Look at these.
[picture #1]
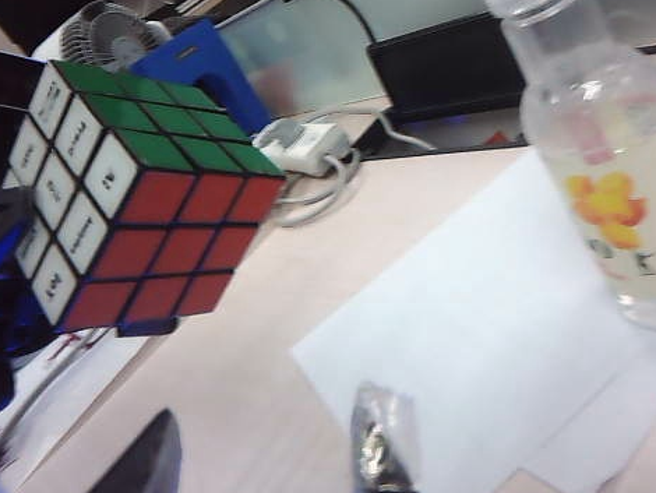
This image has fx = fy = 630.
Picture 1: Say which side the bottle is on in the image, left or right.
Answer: right
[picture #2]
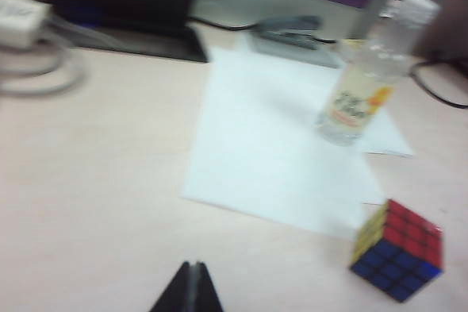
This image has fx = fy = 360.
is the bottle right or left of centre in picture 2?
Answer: right
